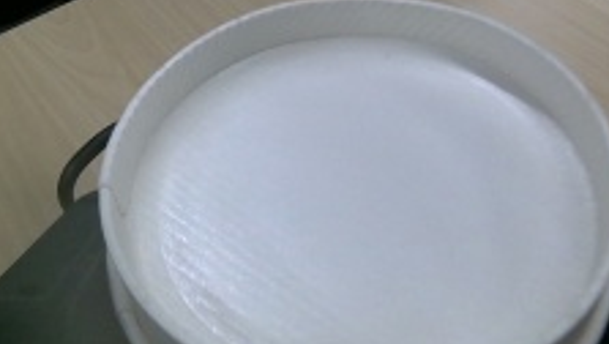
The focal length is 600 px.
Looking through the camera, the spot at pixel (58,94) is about 44.6 centimeters away.
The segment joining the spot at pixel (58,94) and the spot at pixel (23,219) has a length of 11.3 centimeters.
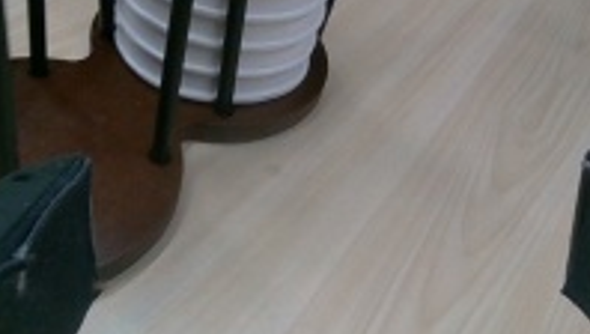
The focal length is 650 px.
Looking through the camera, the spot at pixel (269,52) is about 25.2 centimeters away.
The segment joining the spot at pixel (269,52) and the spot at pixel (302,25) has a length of 1.7 centimeters.
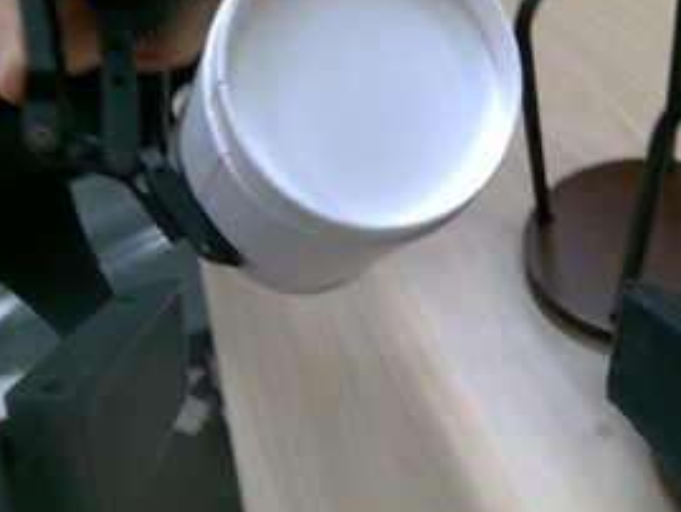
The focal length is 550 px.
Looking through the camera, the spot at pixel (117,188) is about 157.8 centimeters away.
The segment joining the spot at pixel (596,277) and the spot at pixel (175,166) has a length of 18.5 centimeters.
